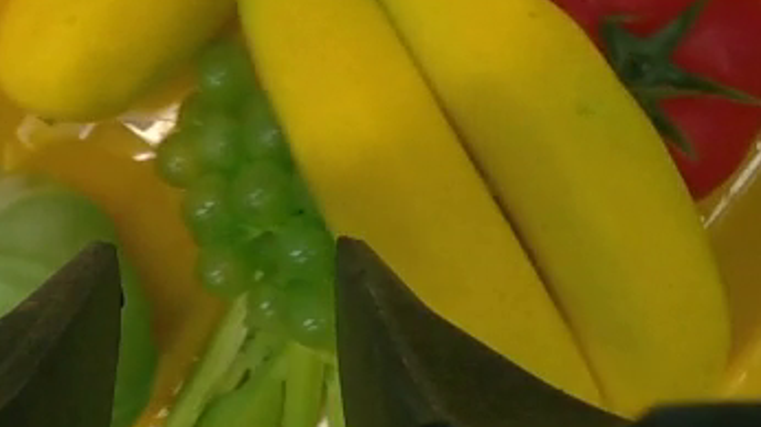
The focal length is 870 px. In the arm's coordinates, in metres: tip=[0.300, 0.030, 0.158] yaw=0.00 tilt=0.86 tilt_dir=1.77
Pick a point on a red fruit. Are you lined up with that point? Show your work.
Red fruit: pixel (663, 23)
Spot straight below the gripper: (309, 210)
Offset right in the picture: about 0.086 m
Offset up in the picture: about 0.047 m
Picture right, in the arm's axes = (cos(yaw), sin(yaw)) = (cos(0.00), sin(0.00)) = (1.000, 0.000)
Picture up, in the arm's axes = (-sin(yaw), cos(yaw)) = (0.000, 1.000)
Move = offset right * picture right + offset up * picture up = 0.086 * (1.000, 0.000) + 0.047 * (0.000, 1.000) = (0.086, 0.047) m
New position = tip + move = (0.300, 0.030) + (0.086, 0.047) = (0.386, 0.077) m
Length of the move = sqrt(0.086^2 + 0.047^2) = 0.098 m
Lined up (within 0.02 m)? 0.098 >= 0.02, so no
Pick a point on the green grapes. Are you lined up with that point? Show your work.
Green grapes: pixel (254, 174)
Spot straight below the gripper: (309, 210)
Offset right in the picture: about -0.017 m
Offset up in the picture: about 0.009 m
Picture right, in the arm's axes = (cos(yaw), sin(yaw)) = (cos(0.00), sin(0.00)) = (1.000, 0.000)
Picture up, in the arm's axes = (-sin(yaw), cos(yaw)) = (0.000, 1.000)
Move = offset right * picture right + offset up * picture up = -0.017 * (1.000, 0.000) + 0.009 * (0.000, 1.000) = (-0.017, 0.009) m
New position = tip + move = (0.300, 0.030) + (-0.017, 0.009) = (0.283, 0.039) m
Length of the move = sqrt((-0.017)^2 + 0.009^2) = 0.019 m
Lined up (within 0.02 m)? 0.019 < 0.02, so yes
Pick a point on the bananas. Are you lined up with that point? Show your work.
Bananas: pixel (476, 144)
Spot straight below the gripper: (309, 210)
Offset right in the picture: about 0.042 m
Offset up in the picture: about 0.019 m
Picture right, in the arm's axes = (cos(yaw), sin(yaw)) = (cos(0.00), sin(0.00)) = (1.000, 0.000)
Picture up, in the arm's axes = (-sin(yaw), cos(yaw)) = (0.000, 1.000)
Move = offset right * picture right + offset up * picture up = 0.042 * (1.000, 0.000) + 0.019 * (0.000, 1.000) = (0.042, 0.019) m
New position = tip + move = (0.300, 0.030) + (0.042, 0.019) = (0.342, 0.049) m
Length of the move = sqrt(0.042^2 + 0.019^2) = 0.046 m
Lined up (within 0.02 m)? 0.046 >= 0.02, so no
